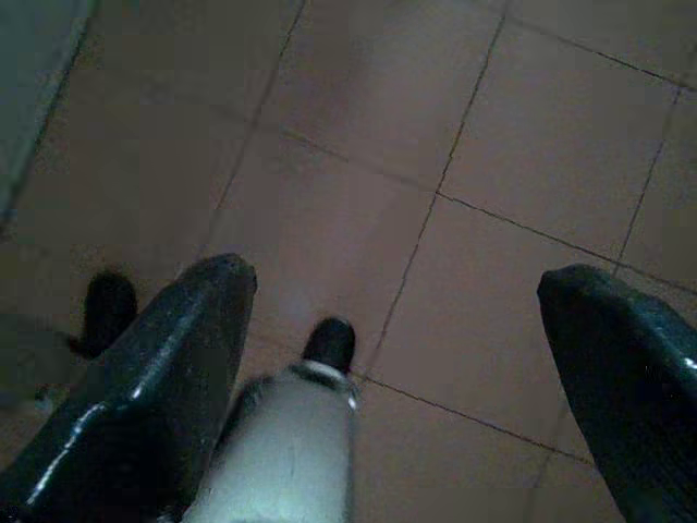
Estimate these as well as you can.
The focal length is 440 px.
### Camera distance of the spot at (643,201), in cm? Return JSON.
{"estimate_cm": 67.0}

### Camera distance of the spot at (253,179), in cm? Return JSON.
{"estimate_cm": 64.6}

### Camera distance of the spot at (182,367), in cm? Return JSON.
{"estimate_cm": 6.4}

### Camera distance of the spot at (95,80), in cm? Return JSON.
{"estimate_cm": 63.4}

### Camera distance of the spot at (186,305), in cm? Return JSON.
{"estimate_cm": 7.1}

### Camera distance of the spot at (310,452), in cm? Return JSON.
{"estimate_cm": 17.9}

